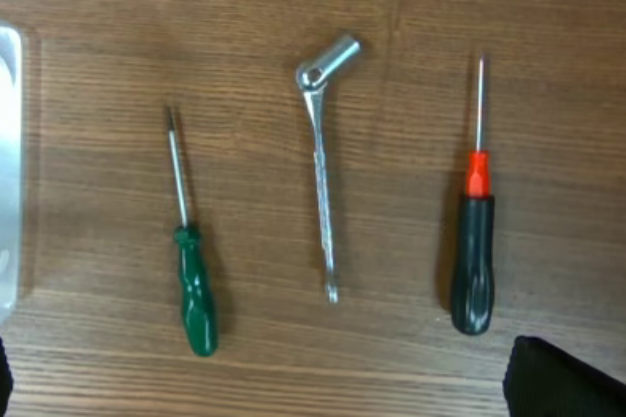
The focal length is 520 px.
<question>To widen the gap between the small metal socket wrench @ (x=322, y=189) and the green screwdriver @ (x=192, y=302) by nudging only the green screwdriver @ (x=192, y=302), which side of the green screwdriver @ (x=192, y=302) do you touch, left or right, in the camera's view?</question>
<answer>right</answer>
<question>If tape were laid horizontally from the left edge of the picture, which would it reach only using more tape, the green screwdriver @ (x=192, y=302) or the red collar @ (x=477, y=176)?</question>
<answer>the red collar</answer>
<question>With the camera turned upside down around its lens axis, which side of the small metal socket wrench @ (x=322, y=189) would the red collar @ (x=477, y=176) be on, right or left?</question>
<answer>left</answer>
